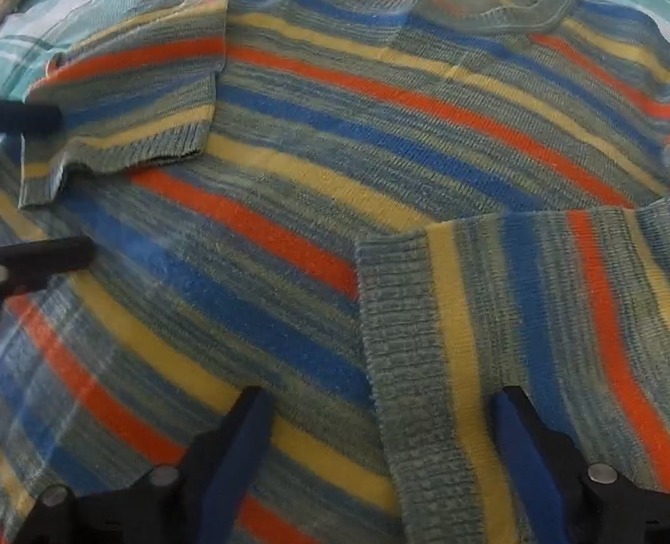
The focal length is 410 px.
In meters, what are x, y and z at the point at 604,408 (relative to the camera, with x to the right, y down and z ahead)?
(0.075, 0.039, 0.092)

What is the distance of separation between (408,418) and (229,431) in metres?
0.046

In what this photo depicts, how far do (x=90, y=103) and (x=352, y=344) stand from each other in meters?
0.171

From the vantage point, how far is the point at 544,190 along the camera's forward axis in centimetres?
12.6

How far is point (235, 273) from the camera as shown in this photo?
0.122m

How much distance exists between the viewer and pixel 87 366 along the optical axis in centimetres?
11.4

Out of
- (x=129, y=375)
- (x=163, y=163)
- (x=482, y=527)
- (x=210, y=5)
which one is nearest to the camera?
(x=482, y=527)

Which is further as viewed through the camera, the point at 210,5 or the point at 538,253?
the point at 210,5

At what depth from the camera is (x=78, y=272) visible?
0.130 m

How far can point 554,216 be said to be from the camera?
120 millimetres

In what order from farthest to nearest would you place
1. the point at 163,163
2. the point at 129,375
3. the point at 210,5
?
the point at 210,5 > the point at 163,163 > the point at 129,375

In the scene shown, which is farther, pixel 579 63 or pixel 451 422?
pixel 579 63

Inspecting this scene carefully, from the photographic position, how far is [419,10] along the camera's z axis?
0.171 m

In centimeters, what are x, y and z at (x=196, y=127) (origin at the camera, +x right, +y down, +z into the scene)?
(-5.8, -5.9, 15.3)

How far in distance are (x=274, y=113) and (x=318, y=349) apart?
0.096 meters

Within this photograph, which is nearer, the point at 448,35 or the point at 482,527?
the point at 482,527

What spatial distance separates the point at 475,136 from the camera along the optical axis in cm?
13.8

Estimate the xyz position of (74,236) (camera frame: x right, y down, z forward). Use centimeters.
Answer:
(-10.6, -1.5, 13.9)

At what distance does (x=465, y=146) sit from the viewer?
136mm

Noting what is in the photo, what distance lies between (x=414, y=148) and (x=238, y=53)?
108 mm

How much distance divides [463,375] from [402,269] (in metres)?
0.035

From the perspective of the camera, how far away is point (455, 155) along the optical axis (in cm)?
13.5

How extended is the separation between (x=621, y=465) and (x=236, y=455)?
0.334 ft
